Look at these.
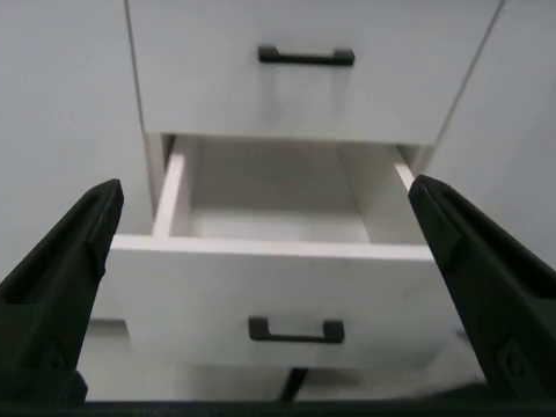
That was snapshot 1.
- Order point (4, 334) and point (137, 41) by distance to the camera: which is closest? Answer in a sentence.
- Point (4, 334) is in front.
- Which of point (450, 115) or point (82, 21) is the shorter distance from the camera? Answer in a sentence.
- Point (82, 21) is closer.
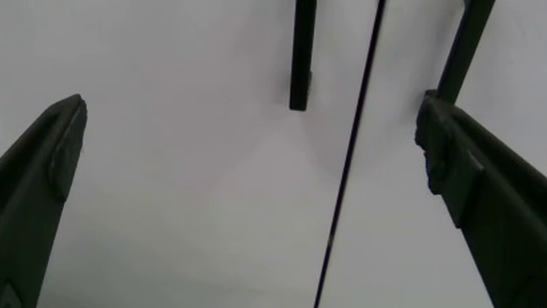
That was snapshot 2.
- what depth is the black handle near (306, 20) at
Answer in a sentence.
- That's 9.3 inches.
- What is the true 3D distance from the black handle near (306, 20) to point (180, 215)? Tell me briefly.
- Looks like 8.9 inches.
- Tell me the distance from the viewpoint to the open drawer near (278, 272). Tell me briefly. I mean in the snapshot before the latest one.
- 12.9 inches.
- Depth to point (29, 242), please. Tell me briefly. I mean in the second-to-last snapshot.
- About 20.4 inches from the camera.
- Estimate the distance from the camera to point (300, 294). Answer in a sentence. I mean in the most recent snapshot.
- Its depth is about 17.1 inches.
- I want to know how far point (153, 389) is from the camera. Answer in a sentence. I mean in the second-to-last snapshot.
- Point (153, 389) sits about 27.8 inches away.
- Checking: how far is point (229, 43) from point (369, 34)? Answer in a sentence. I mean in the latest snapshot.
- That's roughly 3.3 inches.
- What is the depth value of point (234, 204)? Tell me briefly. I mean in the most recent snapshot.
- About 14.5 inches from the camera.
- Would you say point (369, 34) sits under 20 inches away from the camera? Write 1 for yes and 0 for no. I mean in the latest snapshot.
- 1
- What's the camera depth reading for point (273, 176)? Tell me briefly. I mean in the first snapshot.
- About 26.9 inches from the camera.
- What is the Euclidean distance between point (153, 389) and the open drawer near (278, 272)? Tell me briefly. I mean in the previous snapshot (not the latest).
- Just about 21.1 inches.
